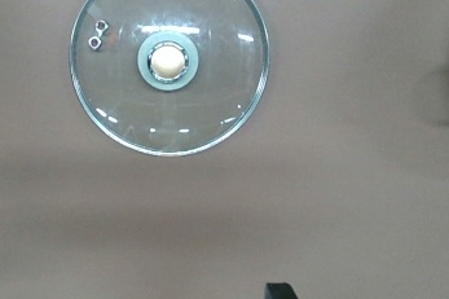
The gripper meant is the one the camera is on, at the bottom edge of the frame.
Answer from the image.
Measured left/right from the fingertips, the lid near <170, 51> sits 3.2 cm right.
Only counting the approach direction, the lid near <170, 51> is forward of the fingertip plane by 42.4 cm.
